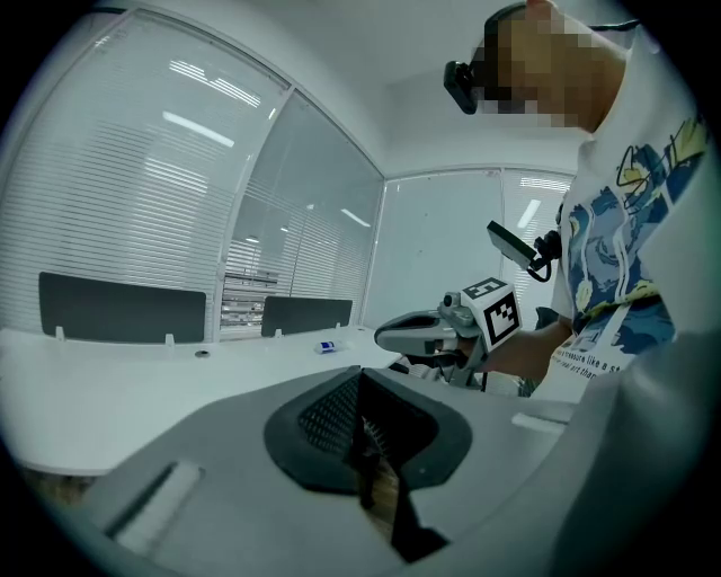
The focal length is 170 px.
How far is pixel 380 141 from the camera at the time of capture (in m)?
1.528

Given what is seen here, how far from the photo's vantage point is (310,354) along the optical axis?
2.701ft

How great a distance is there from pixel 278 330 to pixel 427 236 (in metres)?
1.355

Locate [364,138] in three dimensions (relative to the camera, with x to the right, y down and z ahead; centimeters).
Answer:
(4.3, -140.8, 132.2)

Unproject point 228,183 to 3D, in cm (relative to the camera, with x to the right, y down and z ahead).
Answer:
(-63.2, -49.0, 61.9)

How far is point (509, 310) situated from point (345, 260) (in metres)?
1.275

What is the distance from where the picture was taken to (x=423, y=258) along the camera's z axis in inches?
54.93

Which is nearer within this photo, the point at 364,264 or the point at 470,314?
the point at 470,314

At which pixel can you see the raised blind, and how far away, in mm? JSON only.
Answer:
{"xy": [254, 298], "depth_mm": 826}

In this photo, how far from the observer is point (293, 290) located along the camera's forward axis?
3.366ft

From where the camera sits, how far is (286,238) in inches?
36.90

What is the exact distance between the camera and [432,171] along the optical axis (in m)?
1.393

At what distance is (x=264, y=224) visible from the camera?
815mm

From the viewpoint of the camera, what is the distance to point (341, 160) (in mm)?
1173

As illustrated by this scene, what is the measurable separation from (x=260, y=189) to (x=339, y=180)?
64.9 centimetres

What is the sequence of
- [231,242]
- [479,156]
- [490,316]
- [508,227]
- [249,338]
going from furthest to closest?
[479,156]
[508,227]
[249,338]
[231,242]
[490,316]

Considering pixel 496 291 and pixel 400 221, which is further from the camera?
pixel 400 221

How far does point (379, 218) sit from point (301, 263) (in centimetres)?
101.4
